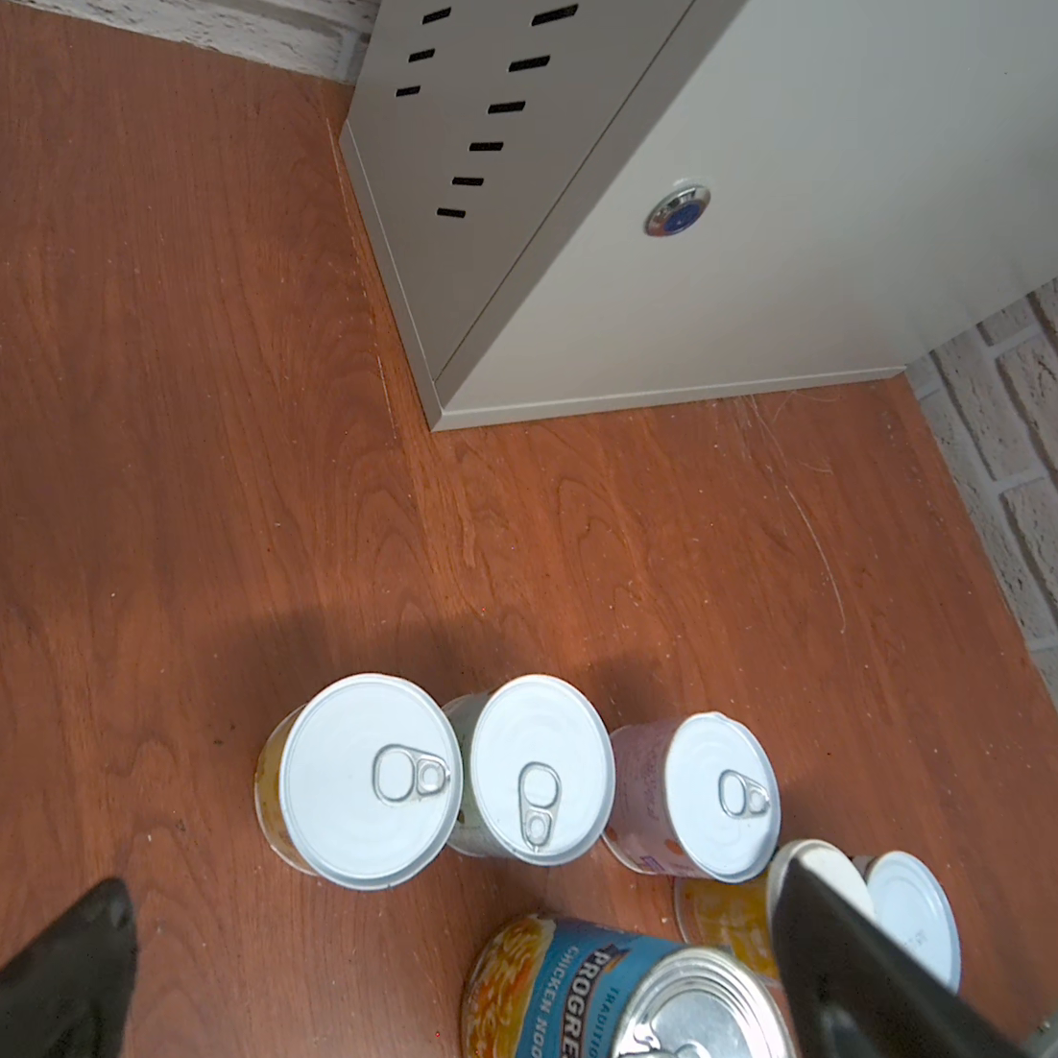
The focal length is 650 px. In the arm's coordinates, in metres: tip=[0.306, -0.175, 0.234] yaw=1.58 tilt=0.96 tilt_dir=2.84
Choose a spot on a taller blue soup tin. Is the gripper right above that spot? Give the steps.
Taller blue soup tin: pixel (650, 1013)
Going straight down, the gripper lands at: (243, 872)
Error right in the image ~ 0.127 m
Error up in the image ~ -0.041 m
Image right, in the arm's axes = (cos(yaw), sin(yaw)) = (cos(1.58), sin(1.58)) = (-0.009, 1.000)
Image up, in the arm's axes = (-sin(yaw), cos(yaw)) = (-1.000, -0.009)
Move = error right * image right + error up * image up = 0.127 * (-0.009, 1.000) + (-0.041) * (-1.000, -0.009) = (0.040, 0.127) m
Target = tip + move = (0.306, -0.175) + (0.040, 0.127) = (0.346, -0.048) m
Length of the move = sqrt(0.040**2 + 0.127**2) = 0.133 m
Lined up (within 0.02 m)? 0.133 >= 0.02, so no
